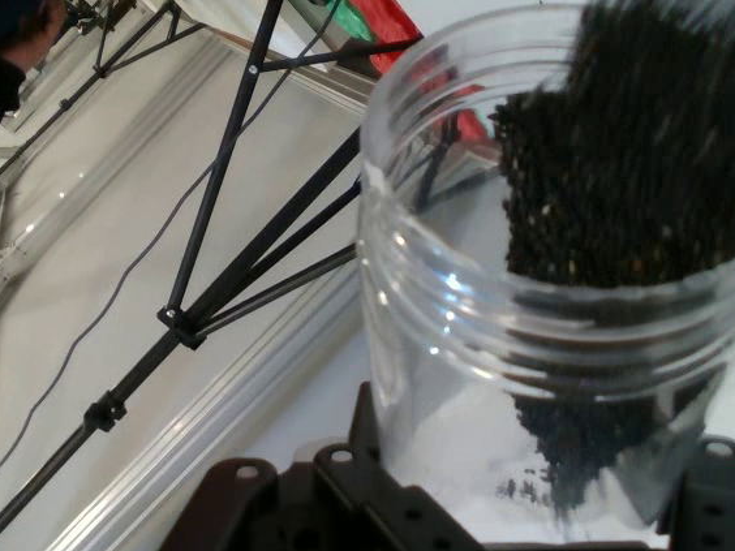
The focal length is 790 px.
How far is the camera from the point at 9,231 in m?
3.252

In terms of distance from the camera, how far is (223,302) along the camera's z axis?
3.045 feet

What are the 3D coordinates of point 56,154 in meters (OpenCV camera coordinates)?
(-1.445, -0.564, 3.665)

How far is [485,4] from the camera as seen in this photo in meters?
0.581

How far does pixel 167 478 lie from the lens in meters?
1.149

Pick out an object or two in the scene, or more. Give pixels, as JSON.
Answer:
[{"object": "clear plastic jar", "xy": [557, 282]}]

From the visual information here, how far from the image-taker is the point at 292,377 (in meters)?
1.165

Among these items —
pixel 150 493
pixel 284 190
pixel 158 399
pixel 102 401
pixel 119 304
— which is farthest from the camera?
pixel 119 304

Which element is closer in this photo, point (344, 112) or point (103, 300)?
point (344, 112)

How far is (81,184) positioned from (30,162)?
4.217ft

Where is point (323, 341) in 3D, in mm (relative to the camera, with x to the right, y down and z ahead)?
(-65, 99, 1164)

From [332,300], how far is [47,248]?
2.063 metres

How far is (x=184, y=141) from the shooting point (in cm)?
261.0

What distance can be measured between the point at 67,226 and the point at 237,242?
4.816ft

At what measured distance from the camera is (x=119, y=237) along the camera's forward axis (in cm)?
240.1

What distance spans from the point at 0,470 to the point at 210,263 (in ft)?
2.331

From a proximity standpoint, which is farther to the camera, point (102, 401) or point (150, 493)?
point (150, 493)

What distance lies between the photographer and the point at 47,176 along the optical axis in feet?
11.395
